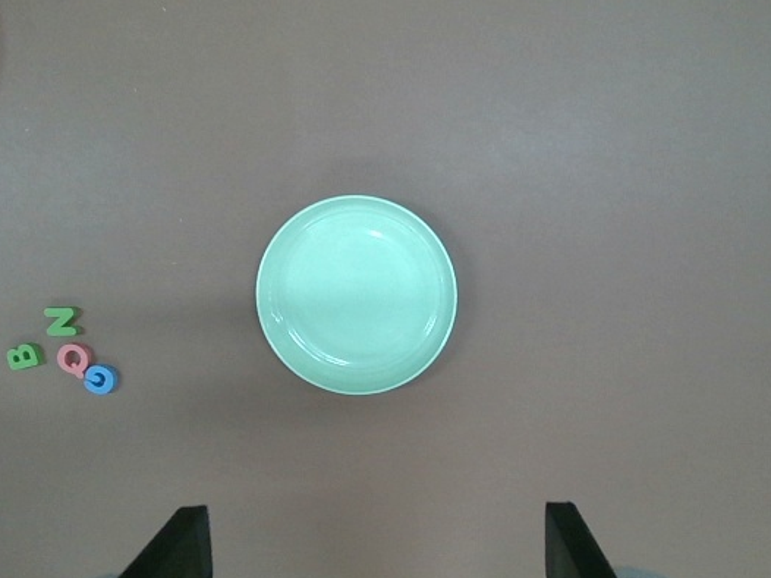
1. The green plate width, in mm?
199 millimetres
